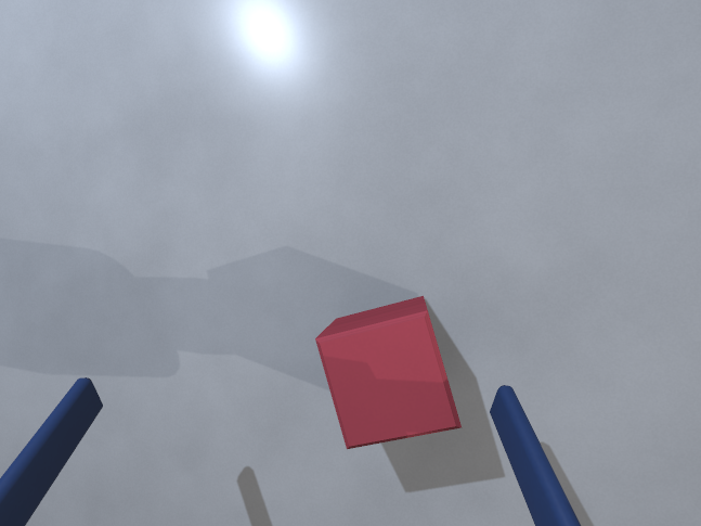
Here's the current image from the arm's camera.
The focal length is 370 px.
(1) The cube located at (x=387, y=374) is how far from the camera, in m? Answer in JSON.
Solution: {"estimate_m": 0.105}
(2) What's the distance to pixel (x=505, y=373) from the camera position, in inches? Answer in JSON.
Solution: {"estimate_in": 5.2}
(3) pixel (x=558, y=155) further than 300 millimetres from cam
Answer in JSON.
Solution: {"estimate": false}
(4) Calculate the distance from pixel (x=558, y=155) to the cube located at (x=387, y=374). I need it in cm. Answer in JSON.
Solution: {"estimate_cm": 9.4}
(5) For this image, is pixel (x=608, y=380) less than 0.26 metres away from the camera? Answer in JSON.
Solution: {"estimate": true}
